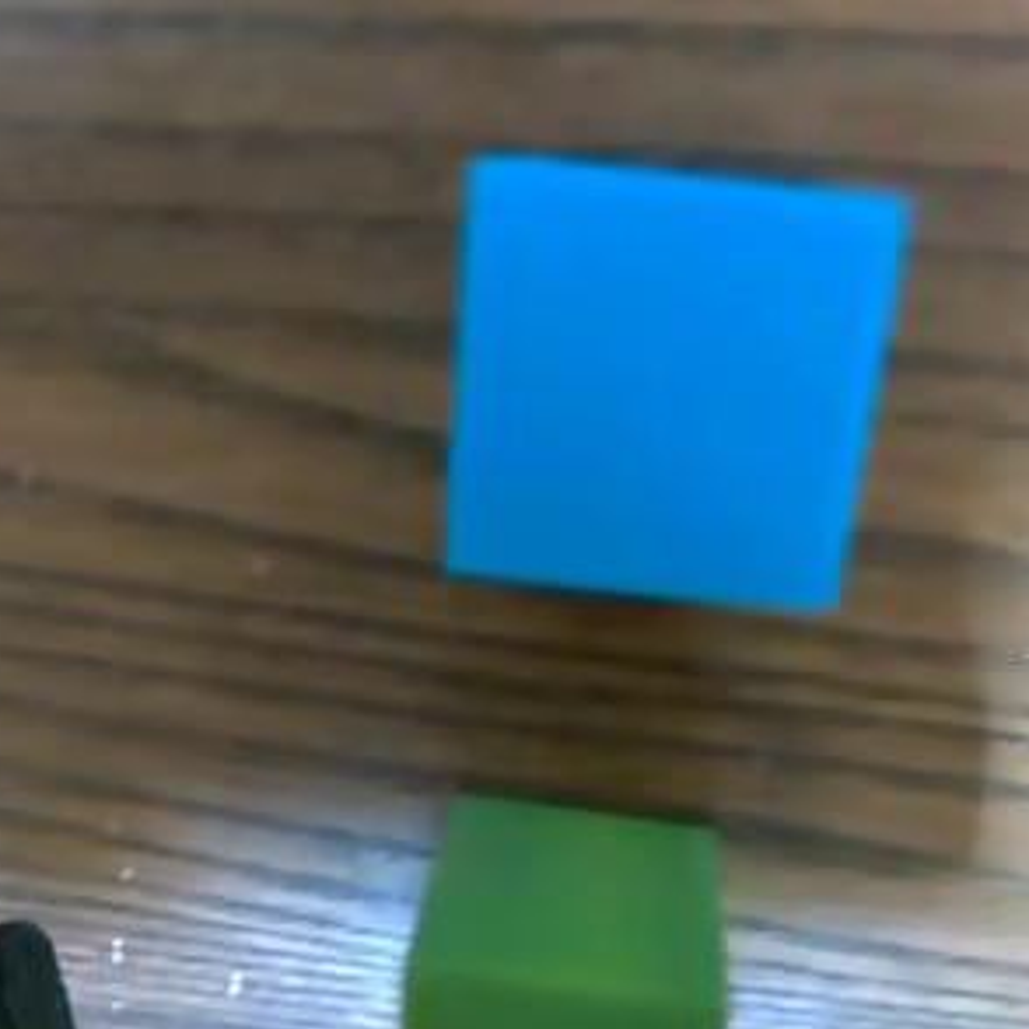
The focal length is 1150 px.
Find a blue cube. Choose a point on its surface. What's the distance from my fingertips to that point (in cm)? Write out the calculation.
Where the fingertips would meet: at (558, 994), depth ≈ 9.9 cm
Blue cube: at (680, 299), depth ≈ 6.9 cm
Forward = object depth - fingertip depth = 6.9 - 9.9 = -3.0 cm
Right of the fingertips ≈ 0.7 cm
Down from the fingertips ≈ -5.1 cm
Total distance = √(forward² + right² + down²) = √((-3.0)² + 0.7² + (-5.1)²) = 6.0 cm
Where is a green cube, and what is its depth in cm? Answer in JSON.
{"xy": [565, 974], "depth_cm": 8.9}
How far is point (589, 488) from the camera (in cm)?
7.3
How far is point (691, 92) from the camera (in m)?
0.089
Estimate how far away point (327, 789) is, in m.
0.112
